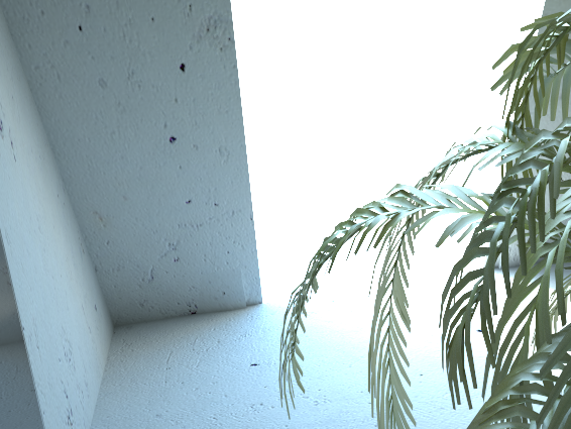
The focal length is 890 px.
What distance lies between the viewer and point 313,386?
200 cm

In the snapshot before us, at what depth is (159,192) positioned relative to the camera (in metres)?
2.17

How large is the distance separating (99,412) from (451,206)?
46.2 inches

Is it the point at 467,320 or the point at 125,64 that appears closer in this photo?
the point at 467,320

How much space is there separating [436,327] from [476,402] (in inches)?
17.2

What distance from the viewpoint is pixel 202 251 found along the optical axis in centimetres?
237

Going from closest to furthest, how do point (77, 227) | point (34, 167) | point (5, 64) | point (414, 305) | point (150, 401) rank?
point (5, 64), point (34, 167), point (150, 401), point (77, 227), point (414, 305)

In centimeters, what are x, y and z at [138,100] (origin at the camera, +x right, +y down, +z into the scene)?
(-31, -24, 194)

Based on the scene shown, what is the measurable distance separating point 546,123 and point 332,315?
76cm

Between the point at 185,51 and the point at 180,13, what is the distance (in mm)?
94

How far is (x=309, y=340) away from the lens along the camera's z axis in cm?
226

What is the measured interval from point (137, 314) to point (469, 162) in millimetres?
1055

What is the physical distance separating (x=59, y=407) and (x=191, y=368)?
551 mm

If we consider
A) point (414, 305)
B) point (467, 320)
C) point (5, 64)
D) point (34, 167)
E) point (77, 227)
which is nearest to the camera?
point (467, 320)

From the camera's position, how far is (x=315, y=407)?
1.89m

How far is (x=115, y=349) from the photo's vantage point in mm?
2378

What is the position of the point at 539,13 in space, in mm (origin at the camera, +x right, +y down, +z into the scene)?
(553, -438, 1934)

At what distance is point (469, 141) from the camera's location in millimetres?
1249

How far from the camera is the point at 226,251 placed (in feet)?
7.81

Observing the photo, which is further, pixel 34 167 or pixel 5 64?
pixel 34 167

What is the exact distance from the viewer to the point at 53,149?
2.02 meters

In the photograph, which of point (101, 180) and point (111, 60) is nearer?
point (111, 60)

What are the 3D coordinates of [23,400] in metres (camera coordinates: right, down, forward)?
(-0.41, 0.29, 1.42)
